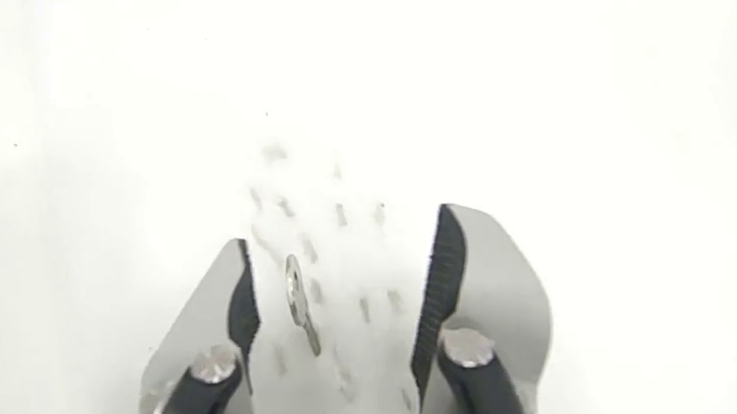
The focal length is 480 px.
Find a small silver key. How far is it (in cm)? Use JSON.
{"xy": [297, 298], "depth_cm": 14.7}
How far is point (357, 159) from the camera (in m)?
0.162
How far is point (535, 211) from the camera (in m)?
0.157
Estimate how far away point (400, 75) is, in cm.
17.3
